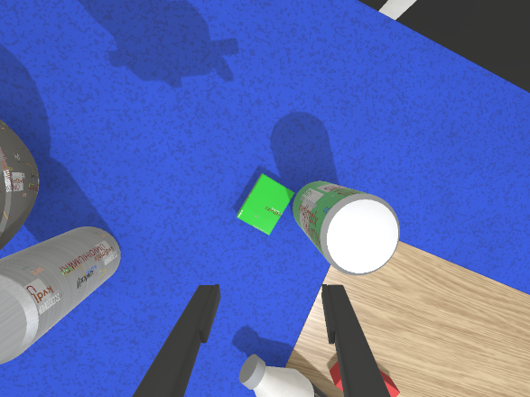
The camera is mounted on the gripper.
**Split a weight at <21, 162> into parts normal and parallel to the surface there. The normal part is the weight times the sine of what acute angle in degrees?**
19

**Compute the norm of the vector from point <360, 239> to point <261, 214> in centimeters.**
13

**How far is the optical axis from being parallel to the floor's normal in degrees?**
10

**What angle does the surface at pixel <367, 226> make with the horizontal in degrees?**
0

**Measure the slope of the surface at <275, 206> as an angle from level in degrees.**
0

